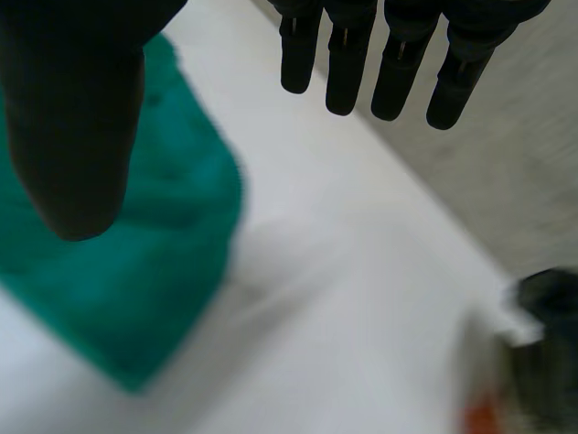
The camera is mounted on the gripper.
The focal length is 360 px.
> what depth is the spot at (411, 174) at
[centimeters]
70.0 centimeters.
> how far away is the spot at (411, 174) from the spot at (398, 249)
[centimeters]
26.7 centimeters.
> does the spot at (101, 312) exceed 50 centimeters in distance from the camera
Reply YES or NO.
NO.
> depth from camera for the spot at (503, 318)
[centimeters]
53.8 centimeters.
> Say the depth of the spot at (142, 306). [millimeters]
245 millimeters.
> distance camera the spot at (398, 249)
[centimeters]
48.3 centimeters.
